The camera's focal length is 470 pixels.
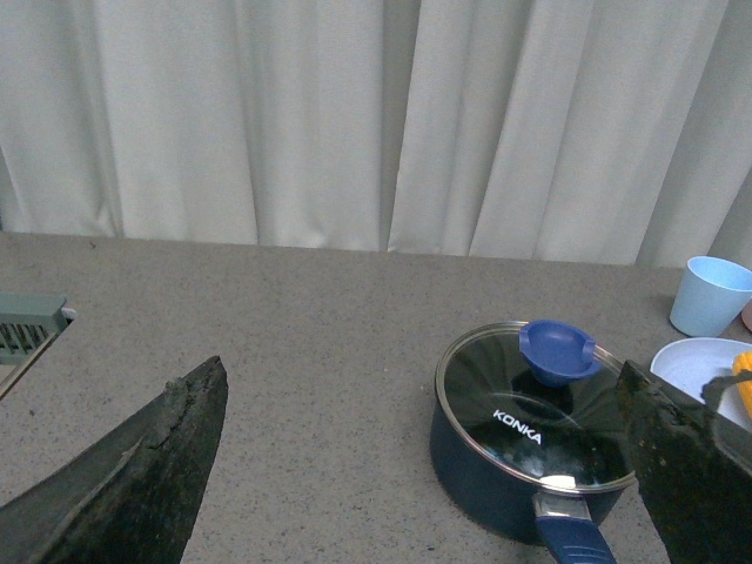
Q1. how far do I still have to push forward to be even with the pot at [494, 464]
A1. 5.3 inches

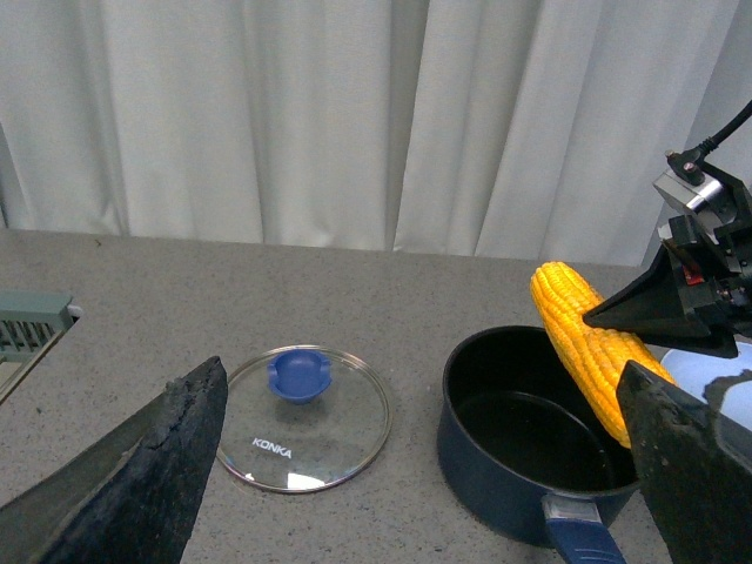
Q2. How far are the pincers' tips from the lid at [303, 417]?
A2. 14.4 inches

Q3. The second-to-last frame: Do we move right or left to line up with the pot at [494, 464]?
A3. Right

